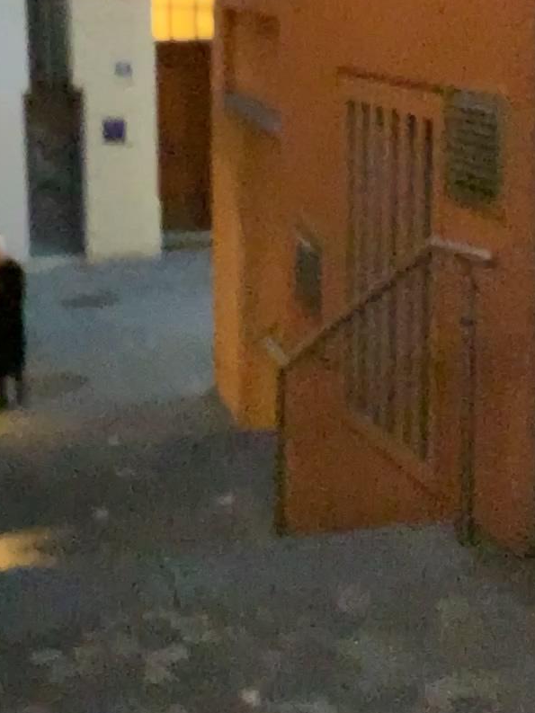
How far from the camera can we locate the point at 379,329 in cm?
481

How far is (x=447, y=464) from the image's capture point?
463cm

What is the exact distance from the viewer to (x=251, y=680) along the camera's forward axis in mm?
3351

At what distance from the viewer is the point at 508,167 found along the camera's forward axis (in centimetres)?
405

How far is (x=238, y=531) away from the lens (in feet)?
14.7
